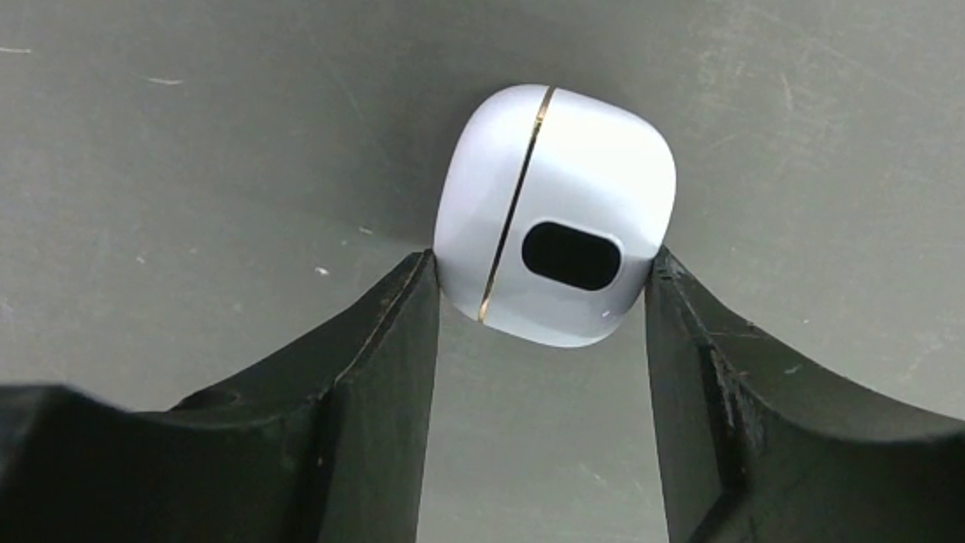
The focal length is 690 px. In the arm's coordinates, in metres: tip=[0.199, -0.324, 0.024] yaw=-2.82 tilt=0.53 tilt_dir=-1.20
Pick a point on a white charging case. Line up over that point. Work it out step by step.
White charging case: pixel (561, 181)
Where the gripper would land: (542, 271)
Offset right in the picture ≈ 0.004 m
Offset up in the picture ≈ 0.026 m
Picture right, in the arm's axes = (cos(yaw), sin(yaw)) = (cos(-2.82), sin(-2.82)) = (-0.949, -0.316)
Picture up, in the arm's axes = (-sin(yaw), cos(yaw)) = (0.316, -0.949)
Move = offset right · picture right + offset up · picture up = 0.004 · (-0.949, -0.316) + 0.026 · (0.316, -0.949) = (0.004, -0.026) m
Goal = tip + move = (0.199, -0.324) + (0.004, -0.026) = (0.203, -0.350) m
Distance to move = √(0.004² + (-0.026)²) = 0.026 m
Already lined up (within 0.02 m)? 0.026 ≥ 0.02, so no
